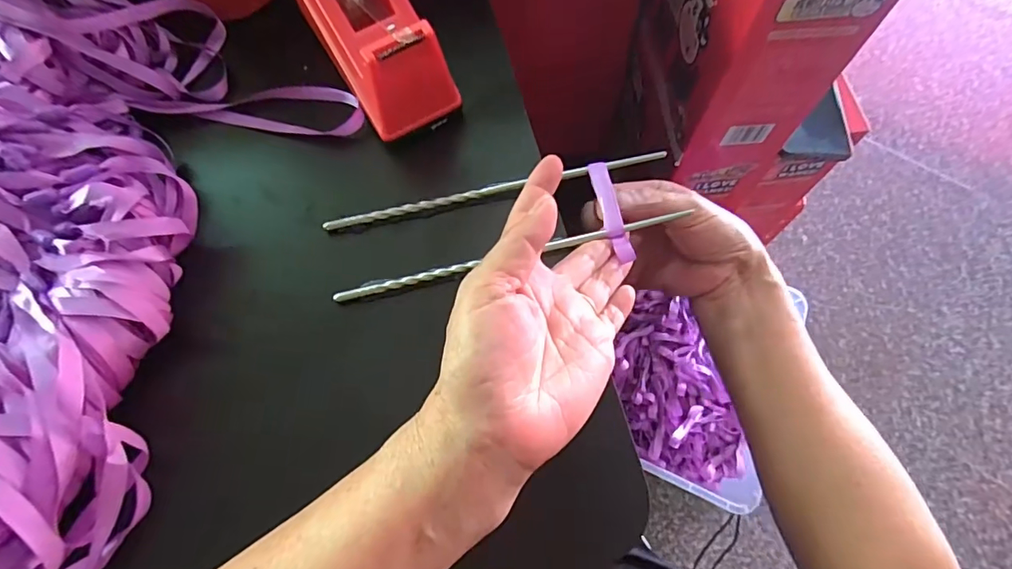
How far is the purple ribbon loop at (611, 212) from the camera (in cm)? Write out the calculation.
Endpoints: (594, 162), (626, 263)
Physical size ≈ 6.5 cm
Size in pixels = √((626 - 594)² + (263 - 162)²) = 106 px
Focal length ≈ 500 px
Distance from the camera = focal length × physical size / size in pixels = 500 × 6.5 / 106 = 30.7 cm
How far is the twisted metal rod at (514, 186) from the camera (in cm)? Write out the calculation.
Endpoints: (321, 227), (666, 151)
Physical size ≈ 22.8 cm
Size in pixels = √((666 - 321)² + (227 - 151)²) = 353 px
Distance from the camera = focal length × physical size / size in pixels = 500 × 22.8 / 353 = 32.3 cm
